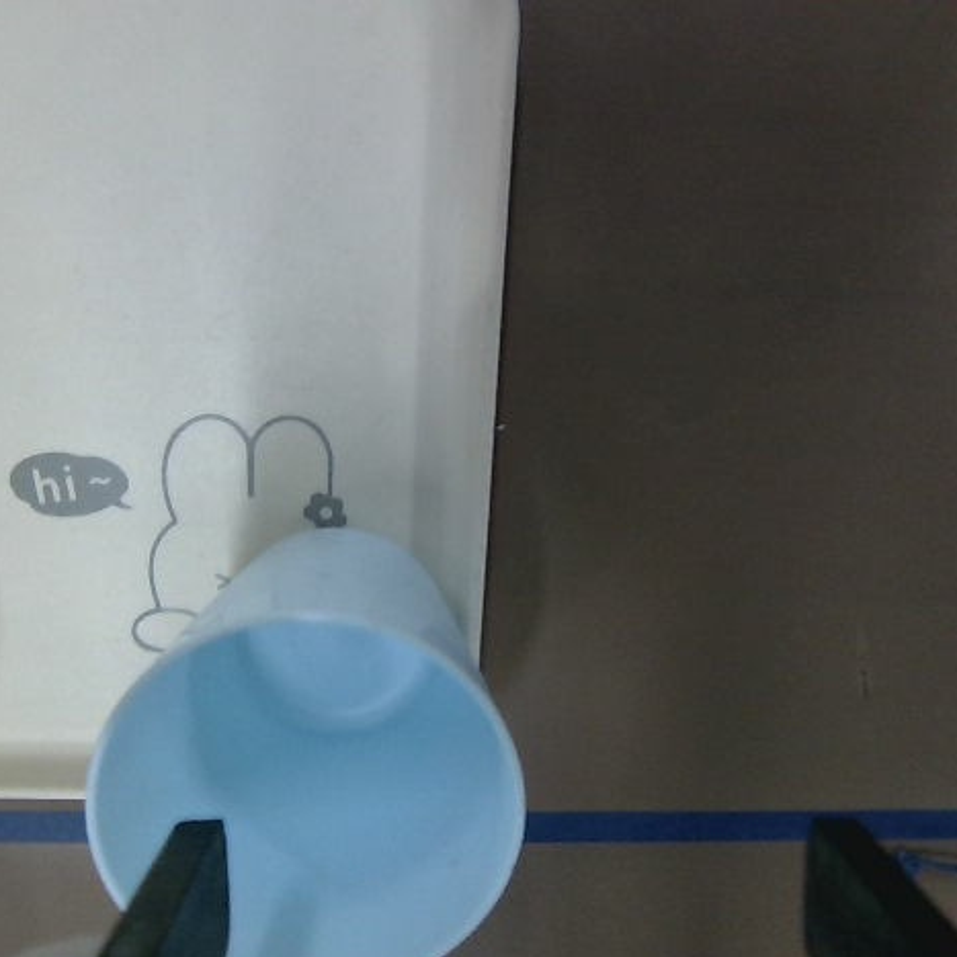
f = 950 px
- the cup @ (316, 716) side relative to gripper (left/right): left
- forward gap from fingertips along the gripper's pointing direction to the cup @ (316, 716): 90 millimeters
